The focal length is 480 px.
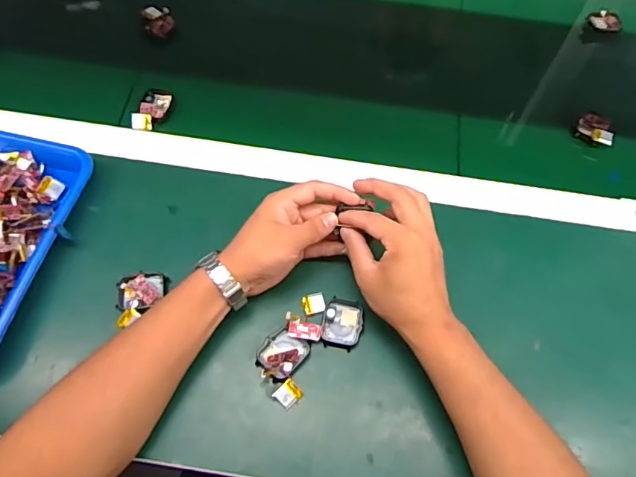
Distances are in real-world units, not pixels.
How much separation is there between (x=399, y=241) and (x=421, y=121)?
0.276 metres

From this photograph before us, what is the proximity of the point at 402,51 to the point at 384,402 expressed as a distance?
869mm

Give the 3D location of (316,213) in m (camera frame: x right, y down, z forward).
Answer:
(-0.001, -0.024, 0.453)

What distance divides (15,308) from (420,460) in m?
0.383

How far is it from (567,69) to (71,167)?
2.689 ft

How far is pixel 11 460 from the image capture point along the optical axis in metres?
0.338

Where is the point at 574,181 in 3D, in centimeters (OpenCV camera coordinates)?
(32.3, -7.2, 59.2)

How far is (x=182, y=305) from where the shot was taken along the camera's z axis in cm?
40.4

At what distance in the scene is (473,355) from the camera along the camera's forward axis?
383mm

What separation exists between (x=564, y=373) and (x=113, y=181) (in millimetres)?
489

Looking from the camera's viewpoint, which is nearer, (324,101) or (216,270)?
(216,270)

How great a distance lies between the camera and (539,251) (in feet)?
1.616

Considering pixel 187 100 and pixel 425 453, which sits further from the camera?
pixel 187 100

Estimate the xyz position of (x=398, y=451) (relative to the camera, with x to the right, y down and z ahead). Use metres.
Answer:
(0.069, 0.183, 0.407)

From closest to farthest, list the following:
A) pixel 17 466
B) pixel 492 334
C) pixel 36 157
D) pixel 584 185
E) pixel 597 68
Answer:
1. pixel 17 466
2. pixel 492 334
3. pixel 36 157
4. pixel 584 185
5. pixel 597 68

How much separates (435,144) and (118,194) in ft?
1.254

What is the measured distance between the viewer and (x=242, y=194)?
53.7 centimetres

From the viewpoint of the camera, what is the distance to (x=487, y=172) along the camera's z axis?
0.645m

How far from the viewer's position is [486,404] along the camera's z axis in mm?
369

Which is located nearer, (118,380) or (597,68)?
(118,380)

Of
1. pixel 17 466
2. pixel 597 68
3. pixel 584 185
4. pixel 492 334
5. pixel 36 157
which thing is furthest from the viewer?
pixel 597 68

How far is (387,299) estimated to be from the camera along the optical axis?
1.302 ft

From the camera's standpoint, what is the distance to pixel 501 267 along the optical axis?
0.489 meters
